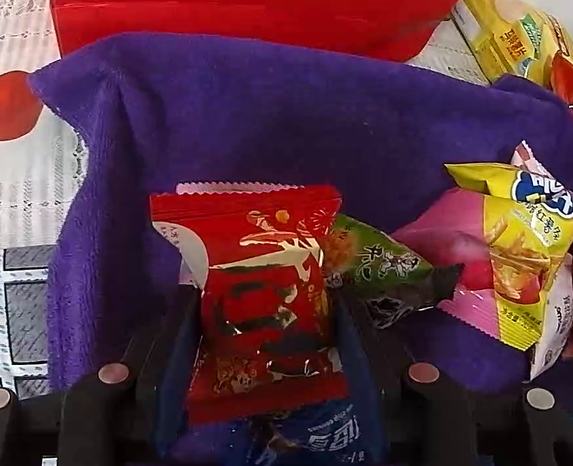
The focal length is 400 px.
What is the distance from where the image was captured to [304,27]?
192mm

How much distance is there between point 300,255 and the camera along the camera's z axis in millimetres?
107

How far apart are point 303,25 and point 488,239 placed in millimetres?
140

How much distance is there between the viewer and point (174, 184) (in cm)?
17.5

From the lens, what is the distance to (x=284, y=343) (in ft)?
0.349

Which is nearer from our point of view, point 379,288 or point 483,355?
point 379,288

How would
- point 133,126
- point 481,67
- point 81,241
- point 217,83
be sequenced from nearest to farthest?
point 81,241 → point 133,126 → point 217,83 → point 481,67

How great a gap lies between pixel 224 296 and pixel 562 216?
151mm

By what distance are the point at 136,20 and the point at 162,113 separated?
0.158 feet

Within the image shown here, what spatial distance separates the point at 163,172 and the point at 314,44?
4.30 inches

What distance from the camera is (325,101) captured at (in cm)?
20.6

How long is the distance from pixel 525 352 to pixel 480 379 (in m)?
0.040

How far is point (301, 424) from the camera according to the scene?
0.136m

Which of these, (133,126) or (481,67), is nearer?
(133,126)

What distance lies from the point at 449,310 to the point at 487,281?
0.078ft

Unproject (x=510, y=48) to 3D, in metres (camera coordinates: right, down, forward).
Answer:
(0.193, -0.150, 0.277)

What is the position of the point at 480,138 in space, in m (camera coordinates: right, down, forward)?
(0.134, -0.062, 0.248)

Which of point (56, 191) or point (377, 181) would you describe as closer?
point (56, 191)

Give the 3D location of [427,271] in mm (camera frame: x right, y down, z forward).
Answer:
(53, 15, 144)

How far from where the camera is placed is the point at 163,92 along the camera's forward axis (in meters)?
0.173

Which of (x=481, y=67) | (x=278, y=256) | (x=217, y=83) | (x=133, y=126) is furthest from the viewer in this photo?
(x=481, y=67)

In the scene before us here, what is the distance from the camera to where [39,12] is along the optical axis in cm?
19.5

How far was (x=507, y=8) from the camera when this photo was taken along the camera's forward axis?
27.5 centimetres
